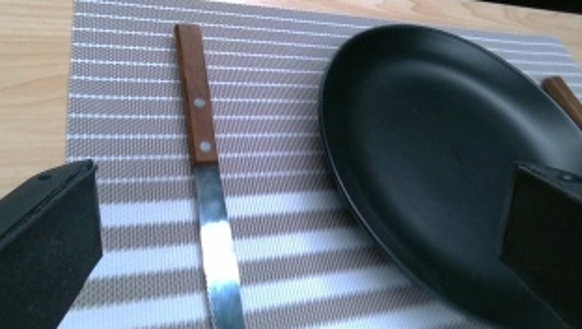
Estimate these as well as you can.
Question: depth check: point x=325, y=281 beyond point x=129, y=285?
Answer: yes

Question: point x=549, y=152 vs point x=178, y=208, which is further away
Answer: point x=549, y=152

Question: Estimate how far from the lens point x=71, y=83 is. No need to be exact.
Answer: roughly 212 mm

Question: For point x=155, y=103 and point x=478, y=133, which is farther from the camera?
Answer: point x=478, y=133

